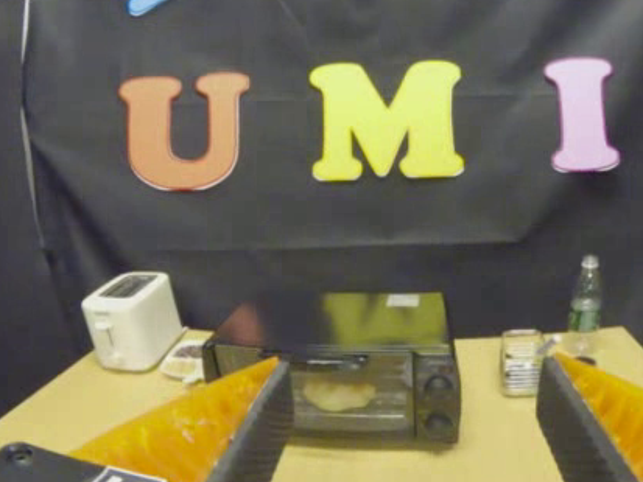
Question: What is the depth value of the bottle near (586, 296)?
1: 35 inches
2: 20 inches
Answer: 1

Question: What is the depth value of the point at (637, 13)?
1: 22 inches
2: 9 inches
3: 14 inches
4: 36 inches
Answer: 4

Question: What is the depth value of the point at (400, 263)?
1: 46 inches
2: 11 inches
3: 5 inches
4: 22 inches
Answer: 1

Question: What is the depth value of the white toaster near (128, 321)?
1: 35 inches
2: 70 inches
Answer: 1

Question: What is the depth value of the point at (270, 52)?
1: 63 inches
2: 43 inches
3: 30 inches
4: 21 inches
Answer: 2

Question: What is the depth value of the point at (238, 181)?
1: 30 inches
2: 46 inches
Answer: 2

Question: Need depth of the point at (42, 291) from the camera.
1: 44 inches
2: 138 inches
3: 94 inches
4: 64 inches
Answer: 1

